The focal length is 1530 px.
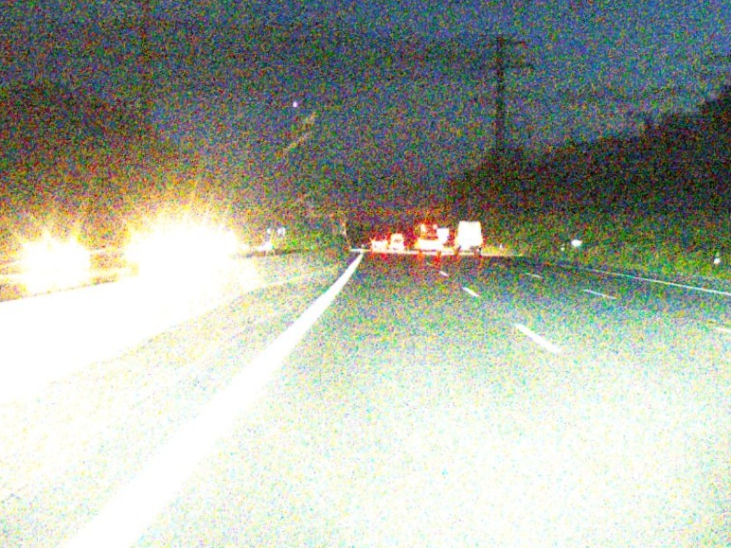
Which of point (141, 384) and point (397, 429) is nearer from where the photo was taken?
point (397, 429)

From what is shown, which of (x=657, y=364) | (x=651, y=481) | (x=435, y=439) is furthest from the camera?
(x=657, y=364)

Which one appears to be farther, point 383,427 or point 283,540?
point 383,427

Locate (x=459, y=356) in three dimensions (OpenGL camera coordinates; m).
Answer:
(1.17, -0.97, -19.03)

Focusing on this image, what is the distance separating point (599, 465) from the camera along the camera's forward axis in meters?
10.1

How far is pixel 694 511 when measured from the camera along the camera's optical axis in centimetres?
844

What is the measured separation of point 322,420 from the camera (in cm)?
1237

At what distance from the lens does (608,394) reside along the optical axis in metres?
14.6

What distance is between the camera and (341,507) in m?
8.62

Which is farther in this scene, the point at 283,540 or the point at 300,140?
the point at 300,140

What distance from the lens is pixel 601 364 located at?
59.4ft

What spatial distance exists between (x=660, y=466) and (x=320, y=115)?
69911mm

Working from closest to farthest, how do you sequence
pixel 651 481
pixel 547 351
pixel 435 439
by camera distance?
pixel 651 481, pixel 435 439, pixel 547 351

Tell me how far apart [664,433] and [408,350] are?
26.8 ft

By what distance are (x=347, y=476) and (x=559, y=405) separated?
175 inches

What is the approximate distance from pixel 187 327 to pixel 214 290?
7979 mm

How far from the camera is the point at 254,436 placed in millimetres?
11411

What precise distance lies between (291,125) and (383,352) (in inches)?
2181

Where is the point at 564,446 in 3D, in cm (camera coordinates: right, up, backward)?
(145, -119, -1110)

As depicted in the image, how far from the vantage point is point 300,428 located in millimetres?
11880

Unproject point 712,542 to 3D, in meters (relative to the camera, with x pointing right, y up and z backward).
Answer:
(1.75, -1.29, -7.68)

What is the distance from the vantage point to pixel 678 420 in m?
12.6

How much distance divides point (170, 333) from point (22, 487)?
13580 millimetres
